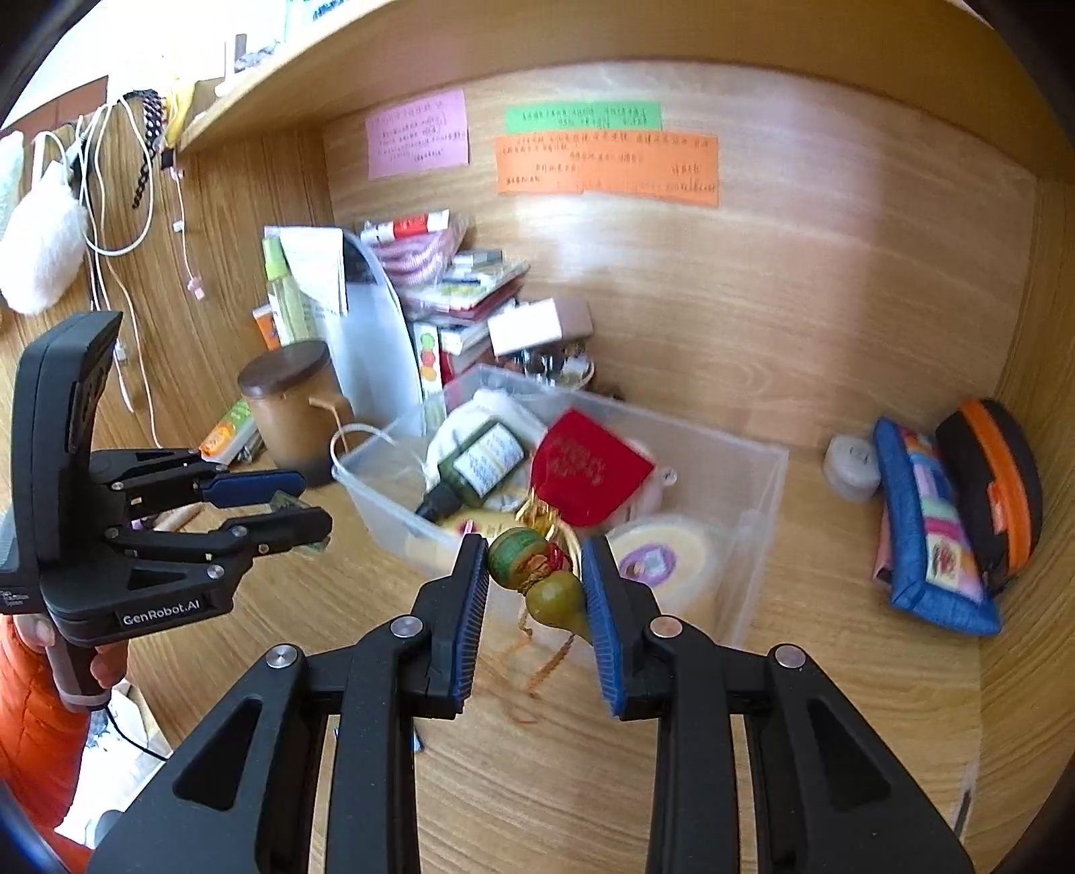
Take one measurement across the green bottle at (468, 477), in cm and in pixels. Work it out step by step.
True span ≈ 3.7 cm
Endpoints: (447, 456), (487, 496)
Apparent span = √((487 - 447)² + (496 - 456)²) = 57 px
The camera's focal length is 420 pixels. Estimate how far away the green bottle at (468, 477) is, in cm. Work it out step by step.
Distance = focal length × true span / apparent span = 420 × 3.7 / 57 = 27.3 cm
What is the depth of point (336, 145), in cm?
38.2
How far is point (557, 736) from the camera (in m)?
0.18
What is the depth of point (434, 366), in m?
0.36
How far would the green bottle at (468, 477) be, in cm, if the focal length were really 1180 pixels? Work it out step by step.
Distance = focal length × true span / apparent span = 1180 × 3.7 / 57 = 76.6 cm
